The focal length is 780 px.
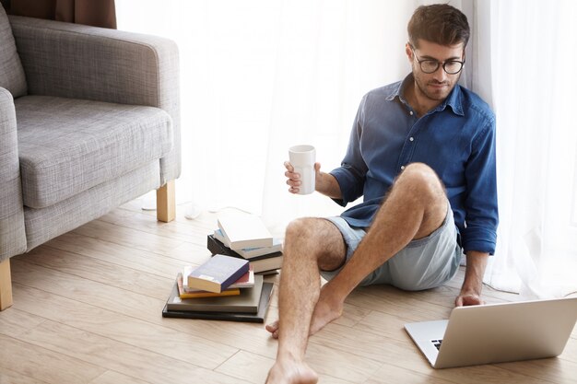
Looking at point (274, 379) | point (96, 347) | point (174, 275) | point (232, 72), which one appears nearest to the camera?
point (274, 379)

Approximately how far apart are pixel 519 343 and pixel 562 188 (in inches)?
26.0

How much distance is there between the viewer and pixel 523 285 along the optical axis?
2.53 meters

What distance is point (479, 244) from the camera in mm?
2395

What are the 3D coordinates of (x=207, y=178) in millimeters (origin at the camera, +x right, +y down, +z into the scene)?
(-331, -57, 3215)

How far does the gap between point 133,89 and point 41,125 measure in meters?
0.41

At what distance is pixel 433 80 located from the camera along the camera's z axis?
2.35m

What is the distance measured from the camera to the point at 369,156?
254cm

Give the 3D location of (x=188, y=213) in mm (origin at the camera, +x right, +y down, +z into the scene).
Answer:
(-403, 86, 3158)

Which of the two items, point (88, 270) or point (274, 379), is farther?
point (88, 270)

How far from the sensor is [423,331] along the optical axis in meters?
2.27

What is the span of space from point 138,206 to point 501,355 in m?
1.70

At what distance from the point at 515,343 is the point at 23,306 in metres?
1.46

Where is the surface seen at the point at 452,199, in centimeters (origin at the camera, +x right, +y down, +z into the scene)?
(51, 2, 246)

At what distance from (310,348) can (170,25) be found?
1.62m

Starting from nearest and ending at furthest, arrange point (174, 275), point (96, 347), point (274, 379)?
point (274, 379) < point (96, 347) < point (174, 275)

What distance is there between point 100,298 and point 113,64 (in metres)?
0.94

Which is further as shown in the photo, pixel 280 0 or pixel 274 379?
pixel 280 0

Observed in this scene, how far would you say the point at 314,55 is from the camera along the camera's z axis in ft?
9.30

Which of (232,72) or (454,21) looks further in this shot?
(232,72)

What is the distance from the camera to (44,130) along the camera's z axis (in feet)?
8.49

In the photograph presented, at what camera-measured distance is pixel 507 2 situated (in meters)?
2.44

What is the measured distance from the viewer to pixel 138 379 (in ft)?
6.68
